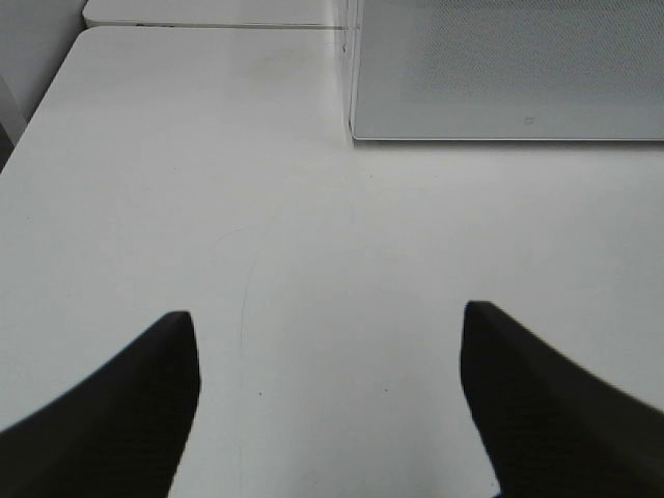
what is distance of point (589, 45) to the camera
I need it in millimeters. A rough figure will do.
443 mm

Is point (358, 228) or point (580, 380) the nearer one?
point (580, 380)

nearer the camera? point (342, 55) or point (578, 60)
point (578, 60)

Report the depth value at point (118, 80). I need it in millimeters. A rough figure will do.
603 mm

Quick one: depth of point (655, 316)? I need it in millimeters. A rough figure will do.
401 mm

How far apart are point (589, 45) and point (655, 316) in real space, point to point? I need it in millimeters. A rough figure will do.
231 mm

